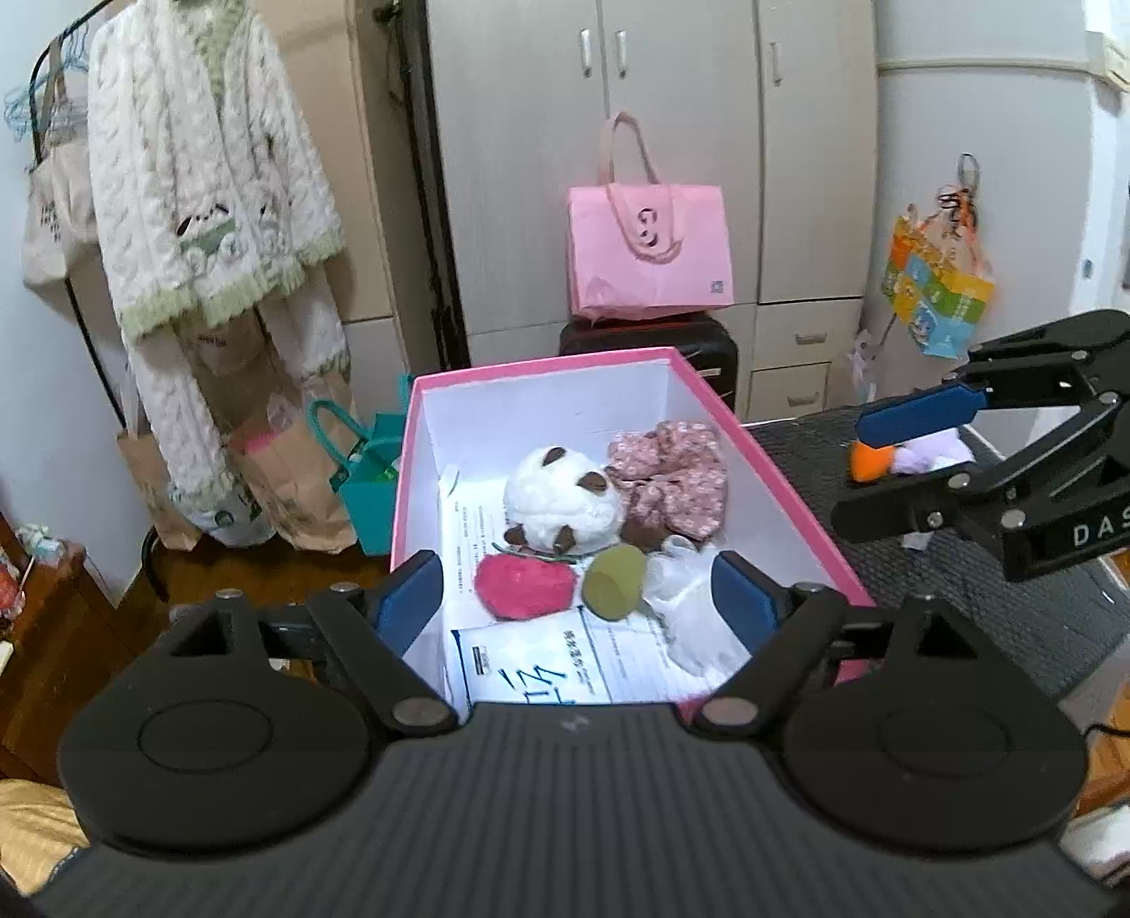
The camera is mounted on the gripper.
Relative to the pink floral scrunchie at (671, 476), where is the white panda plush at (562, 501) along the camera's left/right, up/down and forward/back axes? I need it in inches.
3 left, 1 down, 1 back
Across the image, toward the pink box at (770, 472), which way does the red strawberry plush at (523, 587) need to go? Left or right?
right
